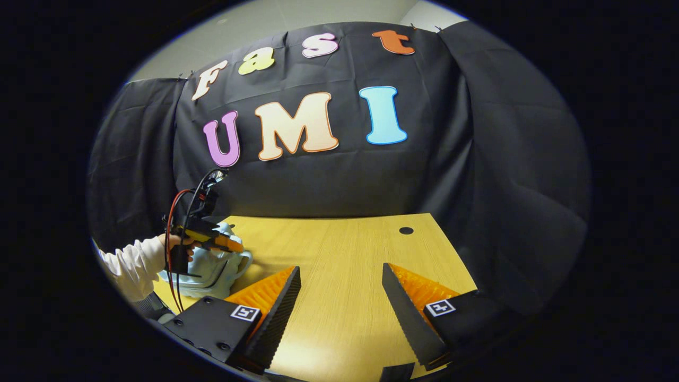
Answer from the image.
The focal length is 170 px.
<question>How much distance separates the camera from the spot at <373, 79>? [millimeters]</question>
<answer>617 mm or so.</answer>
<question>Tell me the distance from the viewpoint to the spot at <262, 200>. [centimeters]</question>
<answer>Estimated at 83.3 cm.</answer>
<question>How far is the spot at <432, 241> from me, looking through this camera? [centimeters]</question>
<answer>Depth: 51.8 cm.</answer>
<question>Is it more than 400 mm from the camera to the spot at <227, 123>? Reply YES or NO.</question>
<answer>YES</answer>
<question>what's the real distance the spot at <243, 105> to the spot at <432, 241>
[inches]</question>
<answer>My estimate is 45.3 in.</answer>
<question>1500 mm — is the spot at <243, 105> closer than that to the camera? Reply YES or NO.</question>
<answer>YES</answer>
